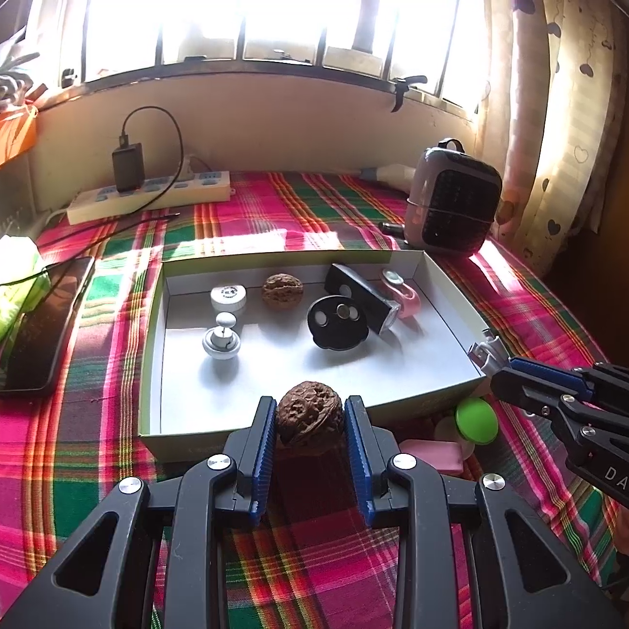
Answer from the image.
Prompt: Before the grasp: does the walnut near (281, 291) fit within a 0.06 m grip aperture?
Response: yes

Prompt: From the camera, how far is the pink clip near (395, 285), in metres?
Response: 0.251 m

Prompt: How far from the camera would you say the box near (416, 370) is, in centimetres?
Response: 21.4 cm

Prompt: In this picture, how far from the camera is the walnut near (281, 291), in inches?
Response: 8.7 in

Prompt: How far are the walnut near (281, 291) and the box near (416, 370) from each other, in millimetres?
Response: 118 mm

